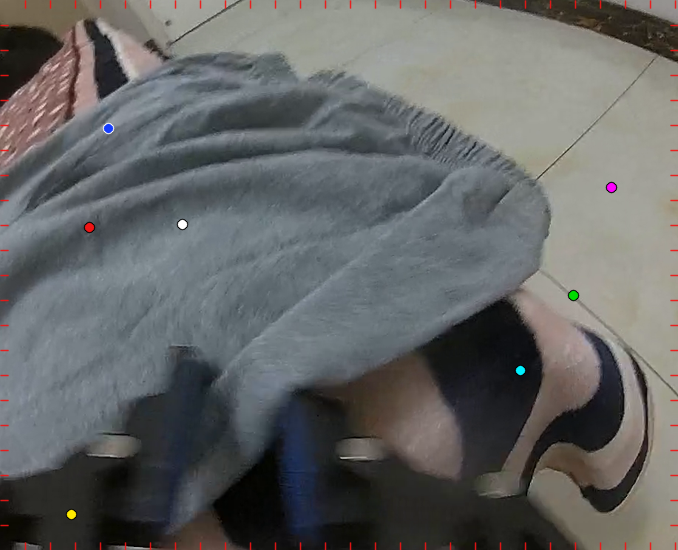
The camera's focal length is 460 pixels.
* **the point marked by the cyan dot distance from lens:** 12.9 centimetres
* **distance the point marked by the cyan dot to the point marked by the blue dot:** 21.3 centimetres
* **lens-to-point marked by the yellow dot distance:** 5.5 centimetres
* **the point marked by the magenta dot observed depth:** 70.5 centimetres
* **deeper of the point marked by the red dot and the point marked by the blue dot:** The point marked by the blue dot
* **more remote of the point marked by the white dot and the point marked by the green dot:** The point marked by the green dot
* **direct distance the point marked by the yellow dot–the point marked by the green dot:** 68.4 centimetres
